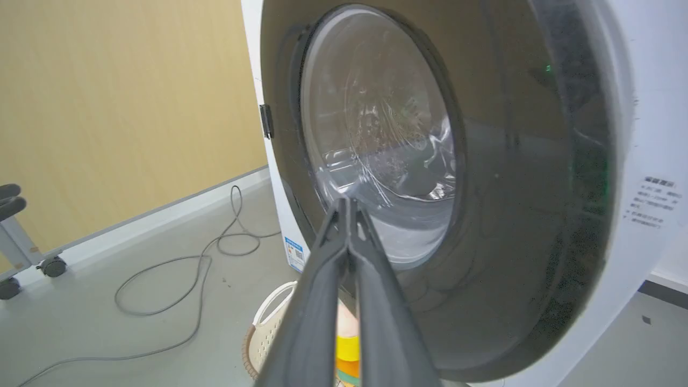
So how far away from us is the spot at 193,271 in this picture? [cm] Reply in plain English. The camera is separated from the spot at 193,271 by 82 cm.
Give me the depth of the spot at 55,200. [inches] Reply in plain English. In this image, the depth of the spot at 55,200 is roughly 30 in.
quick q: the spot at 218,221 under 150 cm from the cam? Yes
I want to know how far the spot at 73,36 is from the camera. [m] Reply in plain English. Relative to the camera, the spot at 73,36 sits at a depth of 0.66 m.
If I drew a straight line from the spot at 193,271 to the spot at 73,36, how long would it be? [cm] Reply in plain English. The spot at 193,271 and the spot at 73,36 sit about 73 cm from each other.
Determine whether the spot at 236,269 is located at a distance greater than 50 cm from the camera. Yes
